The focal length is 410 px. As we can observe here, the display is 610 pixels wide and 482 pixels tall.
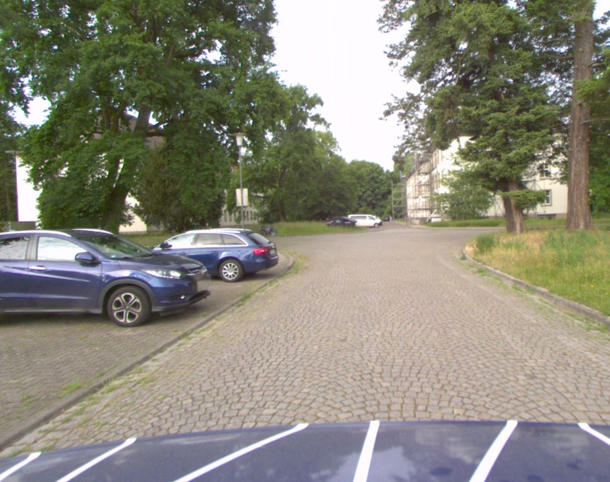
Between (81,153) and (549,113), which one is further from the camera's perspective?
(81,153)

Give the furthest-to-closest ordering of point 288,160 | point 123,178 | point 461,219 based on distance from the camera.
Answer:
point 288,160
point 461,219
point 123,178

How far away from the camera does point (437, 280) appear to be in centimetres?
1030

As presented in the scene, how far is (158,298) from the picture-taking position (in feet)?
23.1

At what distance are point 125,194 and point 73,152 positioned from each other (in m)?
4.07

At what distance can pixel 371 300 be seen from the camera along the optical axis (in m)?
8.23

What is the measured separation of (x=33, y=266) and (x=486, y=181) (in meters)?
16.8

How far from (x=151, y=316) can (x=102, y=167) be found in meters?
20.5

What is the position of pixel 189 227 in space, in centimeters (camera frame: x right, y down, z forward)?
(-1258, -173, 5000)

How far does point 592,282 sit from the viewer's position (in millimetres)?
6908

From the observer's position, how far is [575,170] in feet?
52.2

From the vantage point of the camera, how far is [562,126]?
1980 centimetres

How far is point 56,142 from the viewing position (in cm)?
3319

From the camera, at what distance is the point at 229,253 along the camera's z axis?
11659 millimetres

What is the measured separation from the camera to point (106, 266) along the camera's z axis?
23.9 ft

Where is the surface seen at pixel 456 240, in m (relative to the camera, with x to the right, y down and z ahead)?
(9.63, -0.01, 24.21)

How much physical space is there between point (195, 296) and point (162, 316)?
0.65m

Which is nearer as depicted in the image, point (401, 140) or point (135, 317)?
point (135, 317)

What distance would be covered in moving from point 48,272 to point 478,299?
7466mm

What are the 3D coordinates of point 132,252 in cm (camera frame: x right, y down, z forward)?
(-314, 19, 846)

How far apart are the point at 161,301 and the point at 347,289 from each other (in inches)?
169

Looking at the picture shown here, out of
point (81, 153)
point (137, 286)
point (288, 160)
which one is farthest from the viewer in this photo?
point (288, 160)

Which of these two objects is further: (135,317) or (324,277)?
(324,277)
